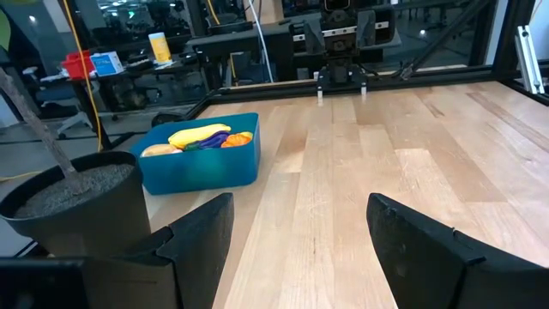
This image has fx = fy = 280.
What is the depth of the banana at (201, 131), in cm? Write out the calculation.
Physical size ~ 8.6 cm
Edge pixels: (170, 144), (221, 124)
Size in the image = sqrt((221 - 170)**2 + (144 - 124)**2) = 55 px
Distance = focal length * physical size / size in the image = 280 * 8.6 / 55 = 43.8 cm
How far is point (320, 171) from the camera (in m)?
0.407
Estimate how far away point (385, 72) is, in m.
0.741
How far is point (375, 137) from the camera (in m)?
0.472
